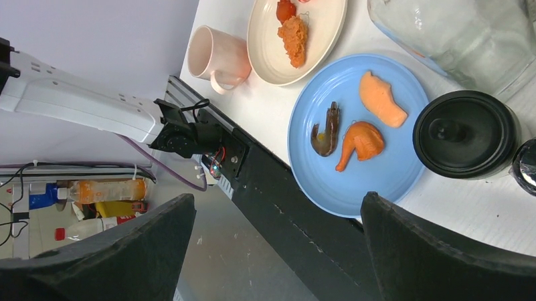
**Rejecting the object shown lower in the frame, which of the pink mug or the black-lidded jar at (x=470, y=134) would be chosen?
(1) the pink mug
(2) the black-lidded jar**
1

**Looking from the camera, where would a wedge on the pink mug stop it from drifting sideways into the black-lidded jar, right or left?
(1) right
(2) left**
1

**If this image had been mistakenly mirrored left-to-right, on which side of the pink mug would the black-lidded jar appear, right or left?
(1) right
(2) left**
2

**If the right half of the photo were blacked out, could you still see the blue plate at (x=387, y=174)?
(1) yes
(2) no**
2

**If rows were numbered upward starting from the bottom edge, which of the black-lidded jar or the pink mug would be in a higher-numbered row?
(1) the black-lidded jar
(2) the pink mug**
2

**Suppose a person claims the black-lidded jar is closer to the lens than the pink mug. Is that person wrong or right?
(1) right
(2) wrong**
1

